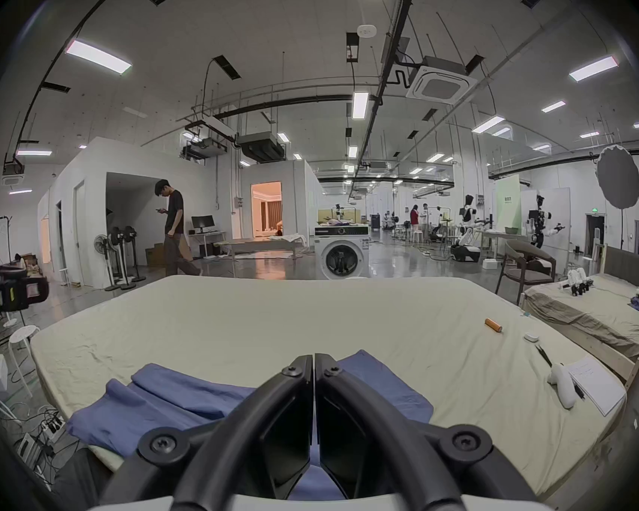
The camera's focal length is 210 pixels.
Of the spot at (x=385, y=163) and the spot at (x=460, y=382), which has the smaller depth? -> the spot at (x=460, y=382)
When you look at this photo, can you tell me which of the two, the spot at (x=420, y=354) or the spot at (x=271, y=233), is positioned farther away from the camera that took it? -> the spot at (x=271, y=233)
Depth reading at the spot at (x=216, y=217)? Measure in cm. -> 663 cm
i need the depth for the spot at (x=184, y=401)
Measure in cm. -> 30 cm
Depth estimate for the spot at (x=431, y=236), please. Measure in cm. -> 735 cm
distance from the spot at (x=420, y=354) to the spot at (x=460, y=382)? Measure in cm. -> 14 cm
